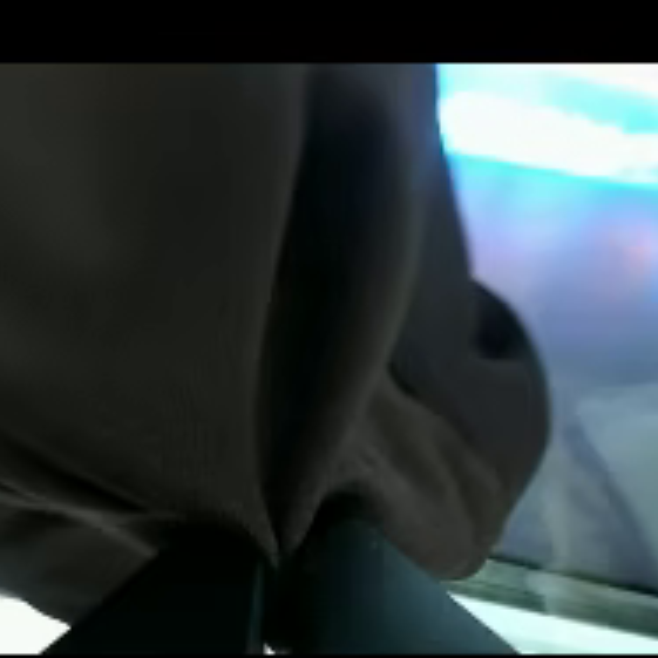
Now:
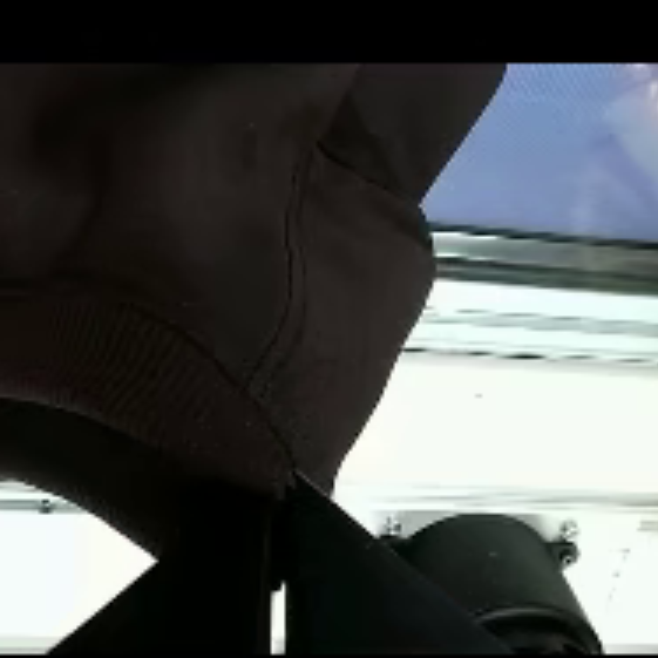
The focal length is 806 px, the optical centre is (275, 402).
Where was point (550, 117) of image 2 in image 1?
[574, 473]
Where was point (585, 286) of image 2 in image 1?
[590, 620]
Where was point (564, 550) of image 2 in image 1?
out of view
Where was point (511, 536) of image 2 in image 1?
out of view
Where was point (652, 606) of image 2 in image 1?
out of view
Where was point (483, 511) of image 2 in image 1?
out of view
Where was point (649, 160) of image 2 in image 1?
[654, 520]
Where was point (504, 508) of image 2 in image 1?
out of view
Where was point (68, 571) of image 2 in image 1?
out of view
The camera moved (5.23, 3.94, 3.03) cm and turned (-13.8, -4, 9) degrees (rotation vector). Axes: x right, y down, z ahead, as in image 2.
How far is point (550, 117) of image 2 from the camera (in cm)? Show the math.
In image 1: (574, 473)
Lens distortion: small
With the camera's turn undone = (574, 473) rotated by (13.8, 4, -9) degrees = (637, 223)
Parallax in y = 223 - 117 = 106 px
Pixels from centre = 223 - 402 = -179 px
Depth = (focal length × move down - pixels from centre × move ahead) / parallax = (806 × 3.94 - (-179) × 3.03) / 106 = (3175.64 - (-542.37)) / 106 = 3718.01 / 106 = 35.1 cm
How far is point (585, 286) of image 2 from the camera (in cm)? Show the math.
In image 1: (590, 620)
Lens distortion: small
With the camera's turn undone = (590, 620) rotated by (13.8, 4, -9) degrees = (662, 369)
Parallax in y = 369 - 286 = 83 px
Pixels from centre = 369 - 402 = -33 px
Depth = (focal length × move down - pixels from centre × move ahead) / parallax = (806 × 3.94 - (-33) × 3.03) / 83 = (3175.64 - (-99.99)) / 83 = 3275.63 / 83 = 39.5 cm
